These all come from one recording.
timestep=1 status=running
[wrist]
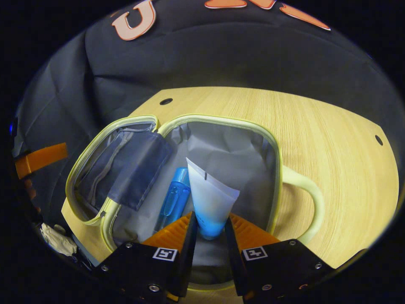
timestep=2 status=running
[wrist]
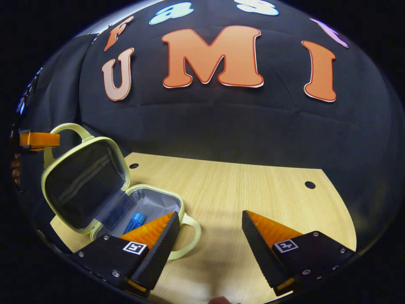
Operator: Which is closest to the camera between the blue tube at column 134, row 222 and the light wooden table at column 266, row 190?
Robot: The blue tube
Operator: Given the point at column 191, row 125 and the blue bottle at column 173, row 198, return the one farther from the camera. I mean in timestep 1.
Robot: The point at column 191, row 125
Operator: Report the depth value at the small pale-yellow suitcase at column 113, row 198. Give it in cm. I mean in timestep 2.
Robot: 32.7 centimeters
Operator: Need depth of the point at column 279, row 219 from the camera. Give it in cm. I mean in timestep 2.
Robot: 31.8 centimeters
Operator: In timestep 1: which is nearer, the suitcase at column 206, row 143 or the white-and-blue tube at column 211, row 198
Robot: The white-and-blue tube
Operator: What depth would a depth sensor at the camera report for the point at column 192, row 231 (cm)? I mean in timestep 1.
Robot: 10.1 centimeters
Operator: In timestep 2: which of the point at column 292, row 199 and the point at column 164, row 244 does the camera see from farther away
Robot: The point at column 292, row 199
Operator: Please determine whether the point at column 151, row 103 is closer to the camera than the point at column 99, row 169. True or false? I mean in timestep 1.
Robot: False
